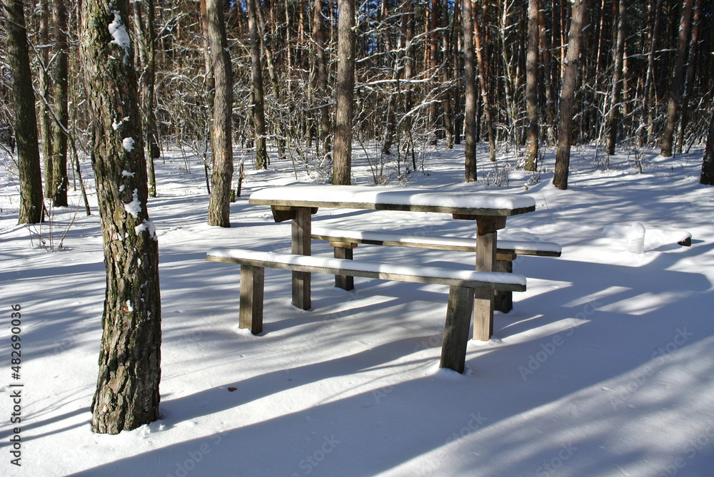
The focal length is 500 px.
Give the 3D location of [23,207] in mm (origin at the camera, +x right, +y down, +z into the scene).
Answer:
(-5335, -503, 8031)

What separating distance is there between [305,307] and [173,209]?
700 centimetres

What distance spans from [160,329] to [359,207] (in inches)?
66.1

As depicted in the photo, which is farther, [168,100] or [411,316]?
[168,100]

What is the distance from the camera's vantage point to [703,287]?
514 centimetres

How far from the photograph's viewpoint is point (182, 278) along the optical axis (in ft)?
15.4

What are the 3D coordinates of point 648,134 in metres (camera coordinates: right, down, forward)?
(12.70, -4.54, 21.83)

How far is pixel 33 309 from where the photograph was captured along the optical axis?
371cm

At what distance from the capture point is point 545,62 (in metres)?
19.1

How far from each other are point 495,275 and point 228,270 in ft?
9.42

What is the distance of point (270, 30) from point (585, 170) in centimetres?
1278

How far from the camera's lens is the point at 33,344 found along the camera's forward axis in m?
3.12

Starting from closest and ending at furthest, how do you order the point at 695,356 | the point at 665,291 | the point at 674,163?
the point at 695,356 → the point at 665,291 → the point at 674,163

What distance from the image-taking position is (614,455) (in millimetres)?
2287

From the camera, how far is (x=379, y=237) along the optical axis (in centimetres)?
449

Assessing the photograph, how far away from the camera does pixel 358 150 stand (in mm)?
18969

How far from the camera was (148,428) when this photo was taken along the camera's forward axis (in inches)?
93.3

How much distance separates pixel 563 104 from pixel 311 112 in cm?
867

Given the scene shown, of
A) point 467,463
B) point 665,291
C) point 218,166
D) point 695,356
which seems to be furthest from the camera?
point 218,166

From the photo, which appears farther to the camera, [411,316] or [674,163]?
[674,163]

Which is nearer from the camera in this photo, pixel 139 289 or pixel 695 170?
pixel 139 289

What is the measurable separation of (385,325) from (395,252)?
239 centimetres

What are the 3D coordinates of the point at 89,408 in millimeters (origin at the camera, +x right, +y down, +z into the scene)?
(-1338, 851, 2510)
